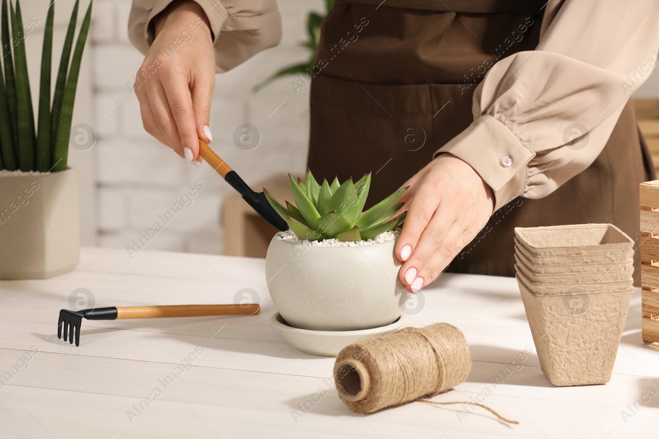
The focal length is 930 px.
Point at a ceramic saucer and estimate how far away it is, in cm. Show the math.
Location: (328, 337)
Edges: (282, 336), (405, 323)
Size in the image = √((405 - 282)² + (336 - 323)²) = 124 px
Physical size ≈ 11.5 cm
Depth = focal length × physical size / size in the image = 930 × 11.5 / 124 = 86.2 cm
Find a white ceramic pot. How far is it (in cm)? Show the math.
Location: (334, 285)
Edges: (267, 277), (401, 293)
Size in the image = √((401 - 267)² + (293 - 277)²) = 135 px
Physical size ≈ 12.4 cm
Depth = focal length × physical size / size in the image = 930 × 12.4 / 135 = 85.4 cm
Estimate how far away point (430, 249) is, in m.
0.896
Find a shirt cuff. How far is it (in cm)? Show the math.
Location: (493, 157)
Edges: (466, 128), (523, 191)
Size in the image = √((523 - 466)² + (191 - 128)²) = 85 px
Physical size ≈ 8.8 cm
Depth = focal length × physical size / size in the image = 930 × 8.8 / 85 = 96.3 cm
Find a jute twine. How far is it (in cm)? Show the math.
Location: (404, 368)
Edges: (335, 379), (470, 357)
Size in the image = √((470 - 335)² + (379 - 357)²) = 137 px
Physical size ≈ 11.3 cm
Depth = focal length × physical size / size in the image = 930 × 11.3 / 137 = 76.7 cm
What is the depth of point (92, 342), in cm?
91.9
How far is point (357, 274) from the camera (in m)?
0.842
